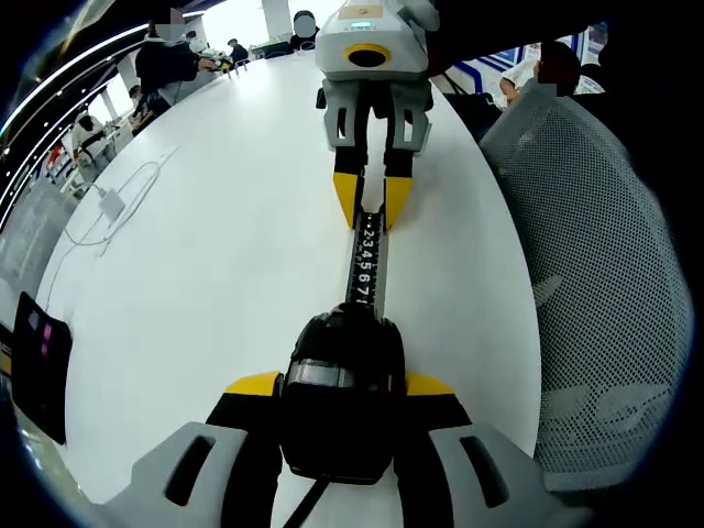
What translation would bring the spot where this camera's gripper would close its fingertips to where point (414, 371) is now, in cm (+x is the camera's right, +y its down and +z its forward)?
(4.6, 1.6, 3.8)

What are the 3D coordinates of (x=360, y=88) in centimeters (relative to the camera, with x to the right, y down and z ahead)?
(1.2, -15.0, 15.2)

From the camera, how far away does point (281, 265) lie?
0.201m

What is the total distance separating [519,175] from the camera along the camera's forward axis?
0.729 feet

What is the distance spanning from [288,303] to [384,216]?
0.111 metres

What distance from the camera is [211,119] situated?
0.433 m

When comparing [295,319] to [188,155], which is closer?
[295,319]

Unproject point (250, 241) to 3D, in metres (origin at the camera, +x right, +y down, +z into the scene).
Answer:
(-0.095, -0.026, 0.217)

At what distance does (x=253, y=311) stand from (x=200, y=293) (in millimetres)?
64

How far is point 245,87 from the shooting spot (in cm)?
57.4

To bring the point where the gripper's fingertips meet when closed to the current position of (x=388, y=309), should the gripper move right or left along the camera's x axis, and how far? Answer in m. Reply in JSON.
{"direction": "right", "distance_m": 0.030}

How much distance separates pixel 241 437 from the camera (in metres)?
0.054

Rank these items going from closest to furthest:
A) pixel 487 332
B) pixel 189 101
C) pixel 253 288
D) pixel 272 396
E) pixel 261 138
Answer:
1. pixel 272 396
2. pixel 487 332
3. pixel 253 288
4. pixel 261 138
5. pixel 189 101

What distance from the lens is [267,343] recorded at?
16.7cm

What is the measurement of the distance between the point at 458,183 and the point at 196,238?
1.035 feet

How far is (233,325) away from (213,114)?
0.598 meters

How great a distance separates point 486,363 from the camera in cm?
15.0

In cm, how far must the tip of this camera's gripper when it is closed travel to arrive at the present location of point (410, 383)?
3.5

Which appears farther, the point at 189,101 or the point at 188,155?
the point at 189,101

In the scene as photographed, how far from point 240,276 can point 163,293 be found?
0.100 m

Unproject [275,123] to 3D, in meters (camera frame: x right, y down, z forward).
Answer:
(-0.130, -0.265, 0.355)

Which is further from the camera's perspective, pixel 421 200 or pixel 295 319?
pixel 421 200

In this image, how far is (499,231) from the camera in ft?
0.691

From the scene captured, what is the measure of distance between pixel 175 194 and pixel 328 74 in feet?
0.961

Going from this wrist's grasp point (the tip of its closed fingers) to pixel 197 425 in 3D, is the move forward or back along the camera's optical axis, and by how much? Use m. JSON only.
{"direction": "back", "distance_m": 0.062}

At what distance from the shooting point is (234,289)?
0.191 m

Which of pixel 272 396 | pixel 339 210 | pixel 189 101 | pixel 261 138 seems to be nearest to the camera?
pixel 272 396
